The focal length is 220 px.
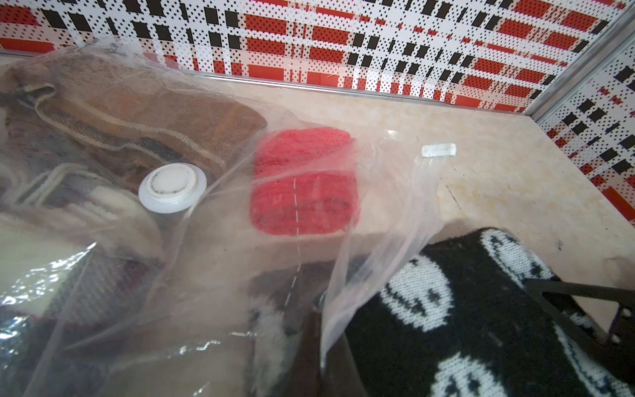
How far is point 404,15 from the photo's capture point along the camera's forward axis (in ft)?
1.32

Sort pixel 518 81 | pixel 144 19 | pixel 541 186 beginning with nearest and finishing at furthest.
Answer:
1. pixel 144 19
2. pixel 541 186
3. pixel 518 81

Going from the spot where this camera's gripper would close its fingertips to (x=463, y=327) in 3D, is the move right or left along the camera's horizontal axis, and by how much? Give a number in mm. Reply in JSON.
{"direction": "right", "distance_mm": 113}

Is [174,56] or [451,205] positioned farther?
[174,56]

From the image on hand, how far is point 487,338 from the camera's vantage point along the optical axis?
172 mm

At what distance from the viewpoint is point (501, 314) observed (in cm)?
18.1

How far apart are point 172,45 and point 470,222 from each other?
0.55 meters

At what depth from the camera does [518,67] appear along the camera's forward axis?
1.644ft

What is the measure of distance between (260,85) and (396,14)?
10.83 inches

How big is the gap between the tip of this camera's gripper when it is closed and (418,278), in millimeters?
116

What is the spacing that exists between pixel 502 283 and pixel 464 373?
9.0 centimetres

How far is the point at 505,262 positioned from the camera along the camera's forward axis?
22.4 centimetres

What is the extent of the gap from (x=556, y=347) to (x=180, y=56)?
1.988 feet

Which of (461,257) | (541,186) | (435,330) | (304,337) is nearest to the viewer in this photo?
(304,337)

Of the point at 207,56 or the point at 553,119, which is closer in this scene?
the point at 207,56

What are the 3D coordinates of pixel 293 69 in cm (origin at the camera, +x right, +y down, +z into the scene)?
(-5.2, -24.0, 44.8)

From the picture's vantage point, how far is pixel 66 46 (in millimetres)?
359

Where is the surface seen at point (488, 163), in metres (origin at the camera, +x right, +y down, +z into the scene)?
(0.311, -0.056, 0.406)

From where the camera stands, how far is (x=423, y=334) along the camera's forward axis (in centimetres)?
16.3

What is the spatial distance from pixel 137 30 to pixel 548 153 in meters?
0.81

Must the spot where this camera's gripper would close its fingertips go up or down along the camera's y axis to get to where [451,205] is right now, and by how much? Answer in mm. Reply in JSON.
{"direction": "up", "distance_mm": 37}

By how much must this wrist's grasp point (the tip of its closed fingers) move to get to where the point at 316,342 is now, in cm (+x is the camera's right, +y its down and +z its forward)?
(-0.1, -0.5, -2.1)

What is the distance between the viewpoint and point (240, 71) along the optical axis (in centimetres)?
43.5

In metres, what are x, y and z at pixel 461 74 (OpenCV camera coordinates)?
(0.323, -0.258, 0.502)

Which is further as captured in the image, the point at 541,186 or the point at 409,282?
the point at 541,186

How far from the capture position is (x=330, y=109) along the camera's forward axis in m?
0.40

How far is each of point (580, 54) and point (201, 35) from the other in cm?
79.3
